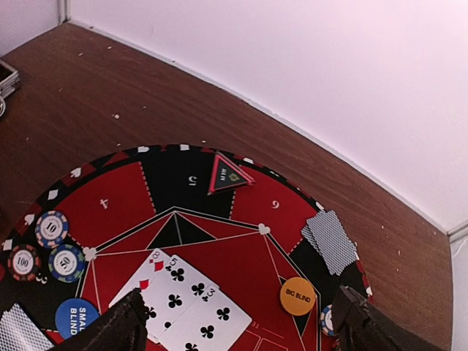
Distance from the claw tips to the chip at pixel (66, 259) is estimated at 8.3 inches.
